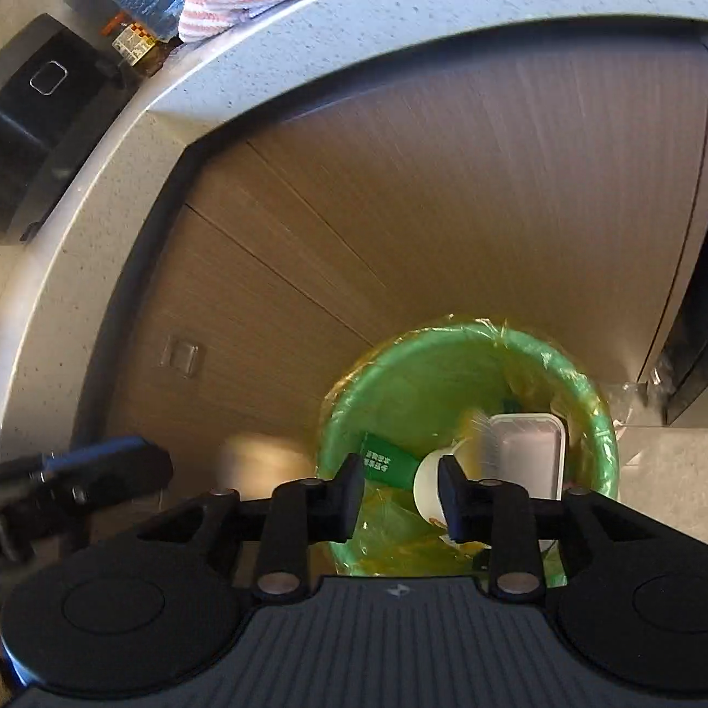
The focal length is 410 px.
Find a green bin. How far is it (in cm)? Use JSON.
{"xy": [503, 340], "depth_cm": 40.7}
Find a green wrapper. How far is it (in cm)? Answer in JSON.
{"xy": [386, 461], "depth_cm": 50.9}
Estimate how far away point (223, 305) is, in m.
0.331
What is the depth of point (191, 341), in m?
0.306
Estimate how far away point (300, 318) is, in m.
0.418
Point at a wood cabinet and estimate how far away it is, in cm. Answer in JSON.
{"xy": [449, 217], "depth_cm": 33.7}
